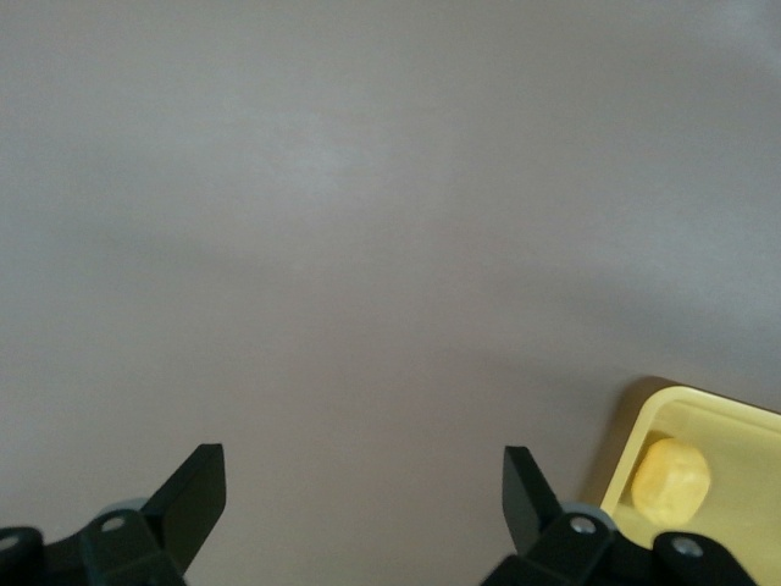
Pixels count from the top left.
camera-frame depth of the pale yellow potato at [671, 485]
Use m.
0.465 metres or so.
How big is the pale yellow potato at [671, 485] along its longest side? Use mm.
I'd say 87 millimetres.
